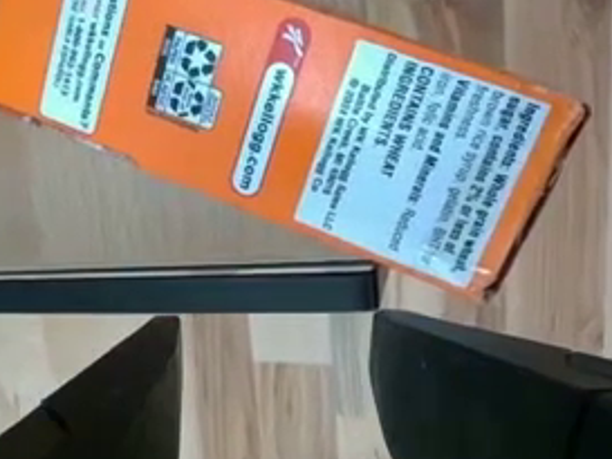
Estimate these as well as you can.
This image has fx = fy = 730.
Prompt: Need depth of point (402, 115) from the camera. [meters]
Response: Approx. 0.138 m.

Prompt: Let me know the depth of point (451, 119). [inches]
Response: Approx. 5.4 in.

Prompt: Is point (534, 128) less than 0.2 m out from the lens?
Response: Yes.

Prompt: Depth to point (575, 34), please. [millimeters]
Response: Approx. 336 mm.

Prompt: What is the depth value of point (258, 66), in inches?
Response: Approx. 5.5 in.

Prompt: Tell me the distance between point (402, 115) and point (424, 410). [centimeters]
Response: Approx. 6.7 cm.

